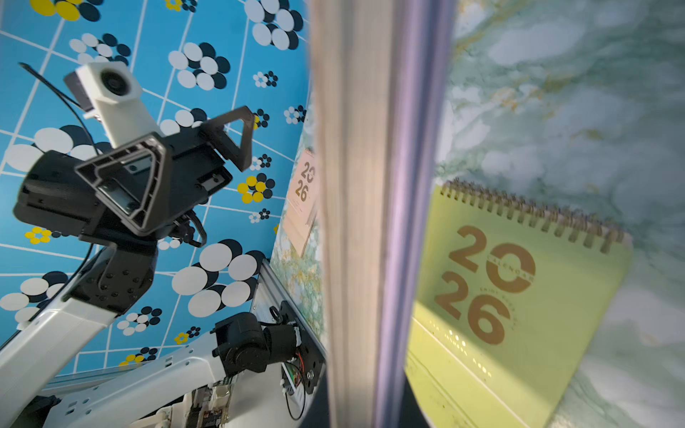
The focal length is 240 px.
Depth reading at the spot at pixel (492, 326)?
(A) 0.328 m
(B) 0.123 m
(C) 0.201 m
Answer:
C
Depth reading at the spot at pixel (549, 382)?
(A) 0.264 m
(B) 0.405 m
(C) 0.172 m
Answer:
C
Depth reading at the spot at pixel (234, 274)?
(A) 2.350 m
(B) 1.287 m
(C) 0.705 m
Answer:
C
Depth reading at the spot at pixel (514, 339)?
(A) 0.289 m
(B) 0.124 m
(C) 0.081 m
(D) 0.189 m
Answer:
D
